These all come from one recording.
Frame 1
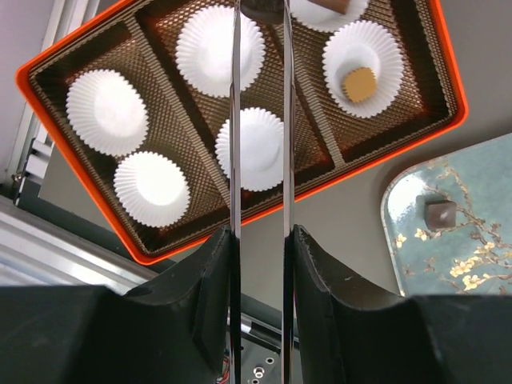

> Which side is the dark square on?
right
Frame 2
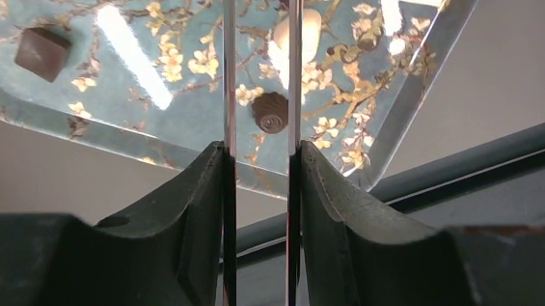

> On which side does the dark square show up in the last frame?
left
